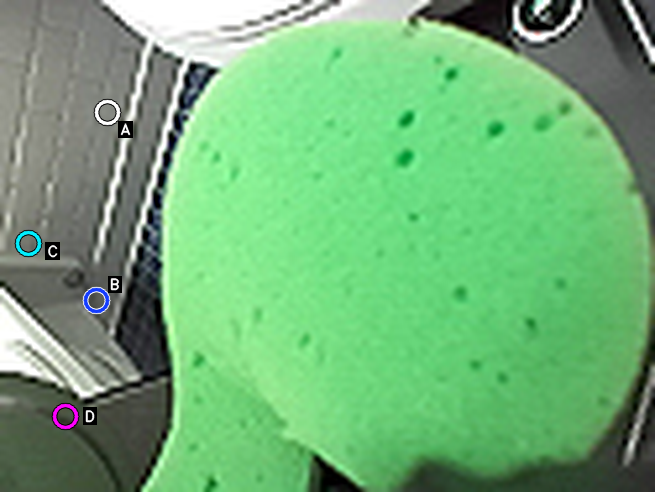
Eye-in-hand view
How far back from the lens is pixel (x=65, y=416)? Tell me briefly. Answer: 0.162 meters from the camera.
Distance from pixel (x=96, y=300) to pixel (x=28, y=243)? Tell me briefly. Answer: That's roughly 0.286 meters.
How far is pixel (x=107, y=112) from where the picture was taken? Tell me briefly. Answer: Somewhere near 1.116 meters.
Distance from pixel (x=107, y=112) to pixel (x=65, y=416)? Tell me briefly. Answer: 1.133 meters or so.
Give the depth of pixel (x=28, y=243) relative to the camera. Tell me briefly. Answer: I'd say 1.093 meters.
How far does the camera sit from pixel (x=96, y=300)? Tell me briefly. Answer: About 1.312 meters from the camera.
